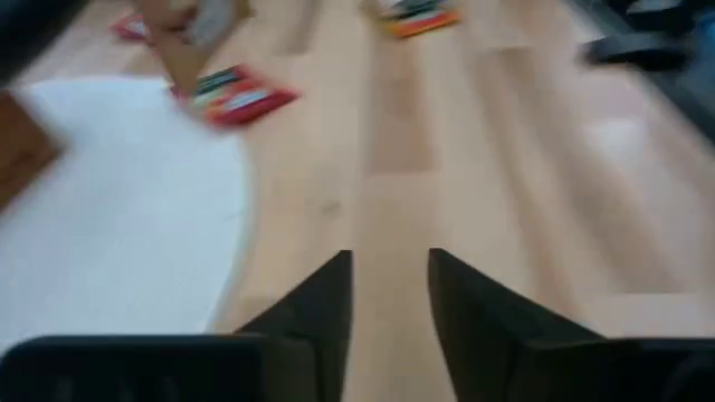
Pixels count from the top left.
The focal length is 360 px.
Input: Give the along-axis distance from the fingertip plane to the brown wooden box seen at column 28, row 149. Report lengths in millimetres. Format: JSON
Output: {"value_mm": 129}
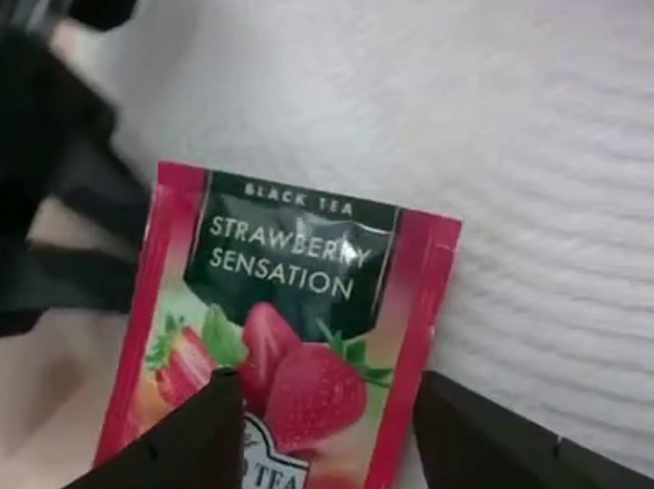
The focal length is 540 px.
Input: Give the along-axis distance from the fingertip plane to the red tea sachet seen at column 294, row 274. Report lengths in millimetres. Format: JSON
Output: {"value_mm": 7}
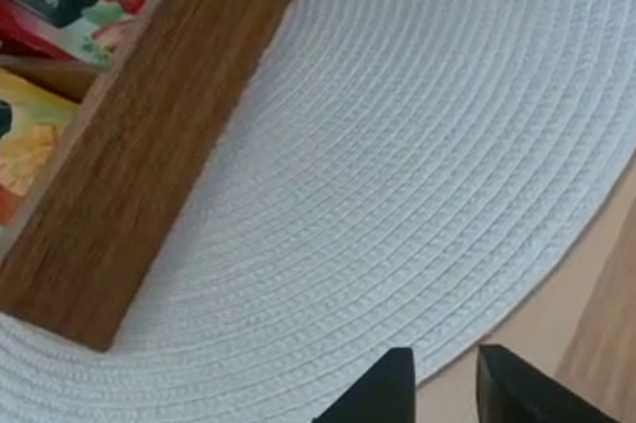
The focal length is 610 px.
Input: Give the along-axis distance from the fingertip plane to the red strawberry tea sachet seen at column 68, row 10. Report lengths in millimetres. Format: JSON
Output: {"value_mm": 140}
